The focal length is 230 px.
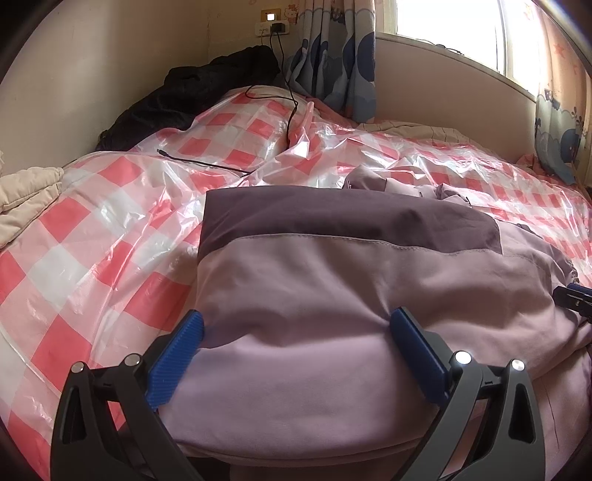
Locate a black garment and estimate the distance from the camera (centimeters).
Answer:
[192,96], 42.1 centimeters

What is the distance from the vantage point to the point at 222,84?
488 millimetres

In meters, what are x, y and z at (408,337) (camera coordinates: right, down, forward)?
(0.049, 0.039, 0.084)

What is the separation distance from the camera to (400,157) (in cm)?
46.3

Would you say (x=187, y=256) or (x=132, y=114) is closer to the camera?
(x=187, y=256)

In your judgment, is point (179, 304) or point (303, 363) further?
point (179, 304)

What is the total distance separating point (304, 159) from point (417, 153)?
0.296 meters

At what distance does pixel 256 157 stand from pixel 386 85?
62.8 centimetres

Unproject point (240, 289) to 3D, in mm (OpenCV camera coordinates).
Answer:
(-28, 21, 109)

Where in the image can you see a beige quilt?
(26, 192)

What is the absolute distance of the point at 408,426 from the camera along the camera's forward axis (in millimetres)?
62

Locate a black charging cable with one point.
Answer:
(207, 164)

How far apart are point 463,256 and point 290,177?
31.9cm

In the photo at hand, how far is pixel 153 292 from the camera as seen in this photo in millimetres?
173

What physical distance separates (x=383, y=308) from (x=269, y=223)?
0.079m

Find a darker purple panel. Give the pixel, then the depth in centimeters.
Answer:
[333, 218], 12.8 centimeters

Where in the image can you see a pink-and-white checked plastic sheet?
(93, 259)

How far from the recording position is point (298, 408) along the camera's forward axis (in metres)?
0.074

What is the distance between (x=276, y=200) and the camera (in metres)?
0.147

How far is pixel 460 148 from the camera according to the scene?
51.2cm

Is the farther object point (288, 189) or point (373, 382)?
point (288, 189)

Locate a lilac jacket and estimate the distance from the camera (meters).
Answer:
(333, 289), 0.107 meters

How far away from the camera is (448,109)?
619 mm
